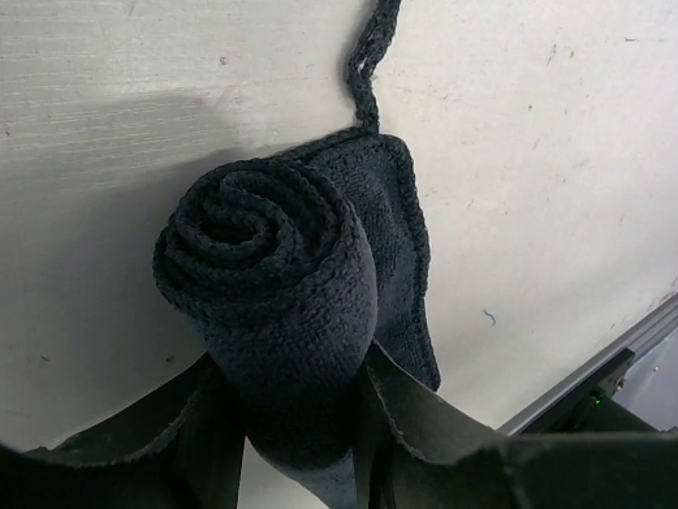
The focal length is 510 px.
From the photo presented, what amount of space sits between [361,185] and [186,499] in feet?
0.308

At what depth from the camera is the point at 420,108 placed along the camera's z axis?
0.517 feet

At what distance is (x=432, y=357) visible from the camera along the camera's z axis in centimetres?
20.6

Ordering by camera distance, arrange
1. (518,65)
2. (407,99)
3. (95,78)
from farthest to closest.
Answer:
(518,65), (407,99), (95,78)

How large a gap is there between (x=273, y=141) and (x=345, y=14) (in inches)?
1.40

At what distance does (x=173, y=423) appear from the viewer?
0.079 m

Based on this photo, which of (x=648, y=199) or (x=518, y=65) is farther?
(x=648, y=199)

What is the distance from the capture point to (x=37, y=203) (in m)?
0.099

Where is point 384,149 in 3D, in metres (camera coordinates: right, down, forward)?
(0.013, -0.030, 0.145)

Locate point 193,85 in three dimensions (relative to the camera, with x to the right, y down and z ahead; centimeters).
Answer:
(-3.1, -3.7, 10.8)

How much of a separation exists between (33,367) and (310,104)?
9.2 cm

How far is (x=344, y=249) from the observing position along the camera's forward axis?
102 mm

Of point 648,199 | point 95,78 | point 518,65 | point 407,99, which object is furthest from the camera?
point 648,199

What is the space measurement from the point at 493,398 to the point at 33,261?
0.310 metres

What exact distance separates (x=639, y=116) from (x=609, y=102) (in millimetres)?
45

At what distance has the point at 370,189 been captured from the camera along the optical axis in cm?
14.4

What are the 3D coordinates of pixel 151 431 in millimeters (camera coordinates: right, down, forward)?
(-28, 26, 75)

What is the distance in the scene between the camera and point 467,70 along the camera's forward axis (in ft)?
0.536

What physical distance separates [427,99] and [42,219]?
112 millimetres

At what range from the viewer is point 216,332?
3.83 inches

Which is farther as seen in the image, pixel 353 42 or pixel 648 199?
pixel 648 199

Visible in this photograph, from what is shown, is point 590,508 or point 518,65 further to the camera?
point 518,65

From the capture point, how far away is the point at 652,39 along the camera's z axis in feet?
0.775
